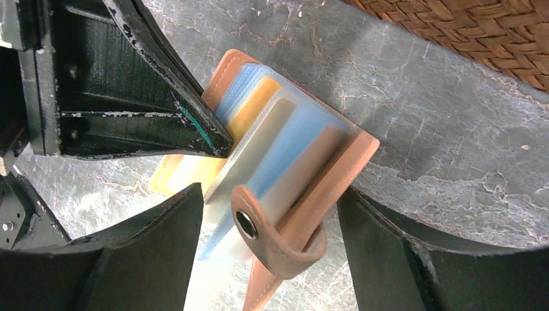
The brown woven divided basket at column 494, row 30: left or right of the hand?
right
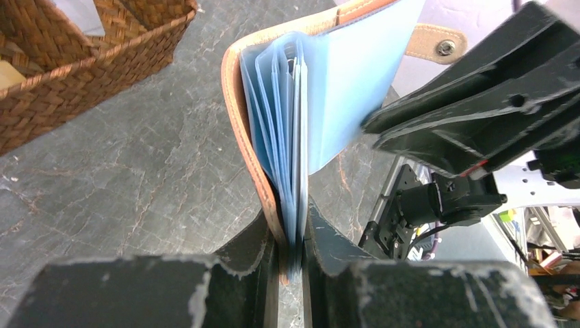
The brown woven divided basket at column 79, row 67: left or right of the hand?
left
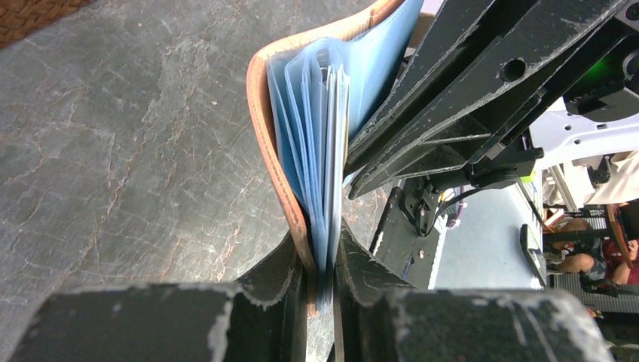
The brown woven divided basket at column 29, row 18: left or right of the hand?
left
